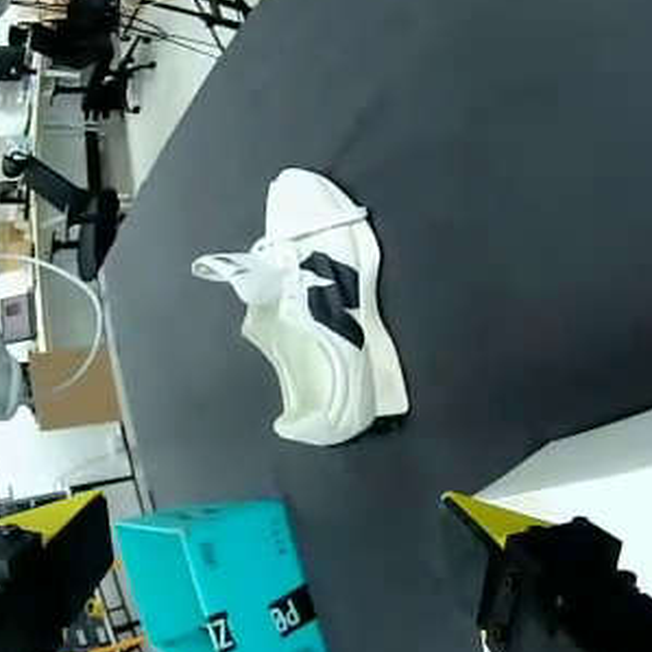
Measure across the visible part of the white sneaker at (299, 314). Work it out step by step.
Actual span ~ 14.2 cm
Edges: (249, 341), (378, 273)
Span in pixels = sqrt((378 - 249)**2 + (341 - 273)**2) = 146 px
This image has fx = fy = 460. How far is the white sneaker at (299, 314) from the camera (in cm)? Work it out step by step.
Depth = focal length * actual span / span in pixels = 460 * 14.2 / 146 = 44.7 cm
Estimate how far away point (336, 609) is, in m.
0.52
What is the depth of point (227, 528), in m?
0.55
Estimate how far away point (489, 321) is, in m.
0.35
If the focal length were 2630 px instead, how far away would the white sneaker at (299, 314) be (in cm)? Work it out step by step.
Depth = focal length * actual span / span in pixels = 2630 * 14.2 / 146 = 255.8 cm
